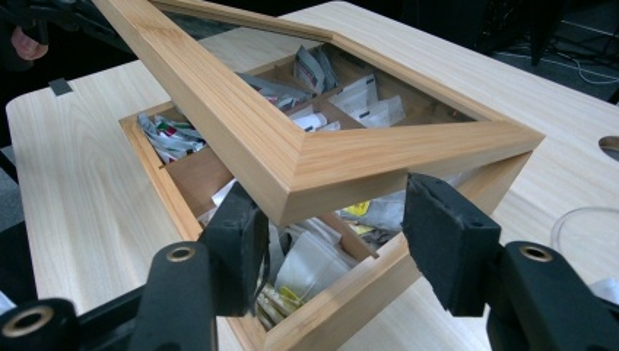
Work out whether the surface at (524, 326) or the surface at (330, 329) is the more distant one. Answer in a sentence. That's the surface at (330, 329).
As seen in the photo, which lies farther from the camera: the surface at (276, 322) or the surface at (546, 63)? Answer in a sentence. The more distant is the surface at (546, 63).
Looking at this photo, would you say the surface at (583, 48) is nearer to the camera than the surface at (447, 323)? True or false? false
